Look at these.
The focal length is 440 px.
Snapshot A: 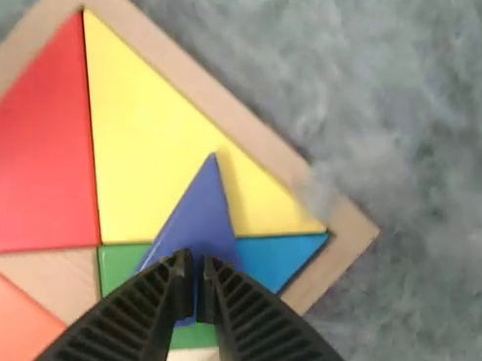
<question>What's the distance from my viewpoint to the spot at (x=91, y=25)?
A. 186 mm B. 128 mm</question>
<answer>B</answer>
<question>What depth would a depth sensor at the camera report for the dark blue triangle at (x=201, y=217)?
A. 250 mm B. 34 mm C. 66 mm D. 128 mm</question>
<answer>D</answer>
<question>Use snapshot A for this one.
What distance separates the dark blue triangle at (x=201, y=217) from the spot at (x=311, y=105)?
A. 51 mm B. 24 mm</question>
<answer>A</answer>
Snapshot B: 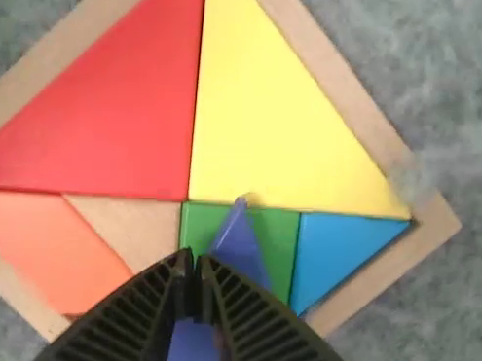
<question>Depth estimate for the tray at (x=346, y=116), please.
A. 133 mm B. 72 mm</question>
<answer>A</answer>
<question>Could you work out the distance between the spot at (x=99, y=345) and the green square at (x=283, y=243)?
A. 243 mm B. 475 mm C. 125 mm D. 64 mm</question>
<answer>D</answer>
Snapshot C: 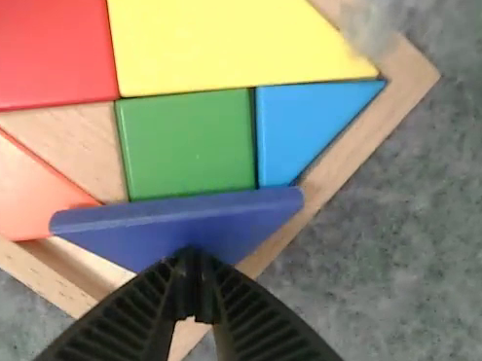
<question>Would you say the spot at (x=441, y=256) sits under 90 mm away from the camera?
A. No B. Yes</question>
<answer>A</answer>
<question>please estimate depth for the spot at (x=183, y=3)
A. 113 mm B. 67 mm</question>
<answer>A</answer>
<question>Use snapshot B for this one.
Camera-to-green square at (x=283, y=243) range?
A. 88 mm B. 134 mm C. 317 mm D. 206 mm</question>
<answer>B</answer>
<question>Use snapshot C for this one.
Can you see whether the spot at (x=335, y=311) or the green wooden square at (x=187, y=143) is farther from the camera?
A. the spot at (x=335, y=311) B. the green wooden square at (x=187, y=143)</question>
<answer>A</answer>
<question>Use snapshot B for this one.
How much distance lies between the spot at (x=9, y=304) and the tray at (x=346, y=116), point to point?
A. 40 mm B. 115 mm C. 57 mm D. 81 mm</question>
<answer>B</answer>
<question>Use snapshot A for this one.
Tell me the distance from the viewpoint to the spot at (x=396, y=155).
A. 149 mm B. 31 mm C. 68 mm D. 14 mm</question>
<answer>A</answer>
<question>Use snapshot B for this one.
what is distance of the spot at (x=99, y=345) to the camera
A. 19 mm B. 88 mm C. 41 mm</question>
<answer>B</answer>
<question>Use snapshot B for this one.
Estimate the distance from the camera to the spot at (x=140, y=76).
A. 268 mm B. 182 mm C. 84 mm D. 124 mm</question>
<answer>D</answer>
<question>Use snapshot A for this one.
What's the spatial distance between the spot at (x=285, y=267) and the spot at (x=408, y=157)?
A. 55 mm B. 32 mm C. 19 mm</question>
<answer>A</answer>
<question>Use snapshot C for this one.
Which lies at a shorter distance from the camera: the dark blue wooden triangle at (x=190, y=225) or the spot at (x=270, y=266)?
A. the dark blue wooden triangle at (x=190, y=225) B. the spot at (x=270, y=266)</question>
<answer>A</answer>
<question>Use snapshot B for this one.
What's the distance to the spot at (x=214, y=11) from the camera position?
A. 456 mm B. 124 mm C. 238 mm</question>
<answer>B</answer>
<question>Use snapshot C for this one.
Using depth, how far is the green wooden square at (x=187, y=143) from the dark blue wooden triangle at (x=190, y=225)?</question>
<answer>22 mm</answer>
